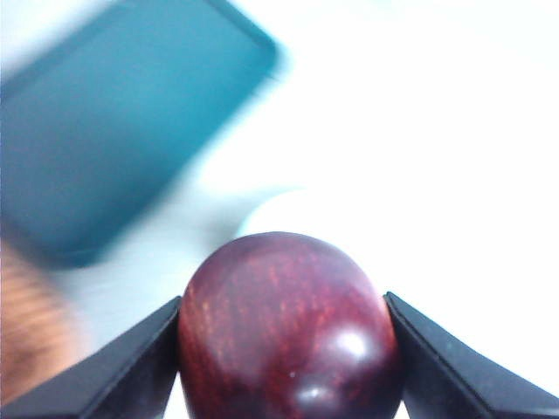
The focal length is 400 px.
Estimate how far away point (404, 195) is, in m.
0.379
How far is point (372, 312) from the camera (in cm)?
9.2
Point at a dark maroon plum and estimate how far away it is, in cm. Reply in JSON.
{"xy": [286, 333], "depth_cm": 8.2}
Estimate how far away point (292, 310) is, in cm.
8.4
